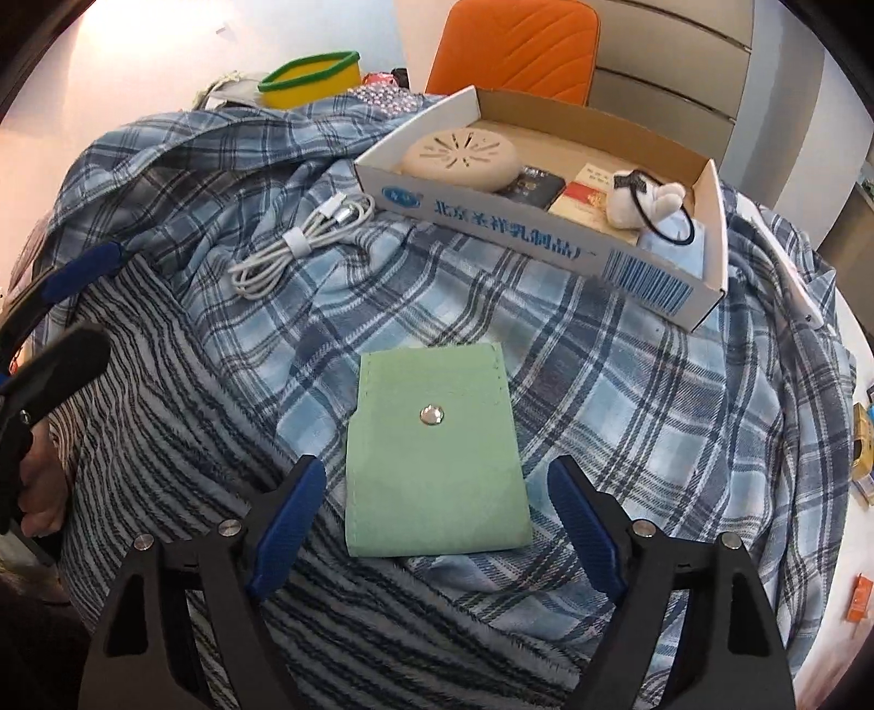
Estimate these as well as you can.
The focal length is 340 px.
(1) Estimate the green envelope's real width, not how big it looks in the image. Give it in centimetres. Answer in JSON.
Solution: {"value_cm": 7.0}
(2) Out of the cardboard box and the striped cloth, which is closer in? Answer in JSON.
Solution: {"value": "striped cloth"}
